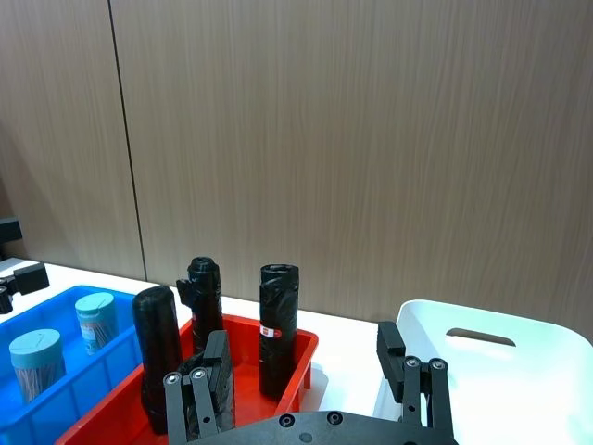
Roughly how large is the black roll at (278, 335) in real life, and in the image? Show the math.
Actual size ≈ 16.6 cm
Edges: (277, 398), (280, 264)
Size in the image = sqrt((280 - 277)^2 + (398 - 264)^2) = 134 px
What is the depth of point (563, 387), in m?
0.404
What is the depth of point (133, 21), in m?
0.581
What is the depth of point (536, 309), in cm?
53.2
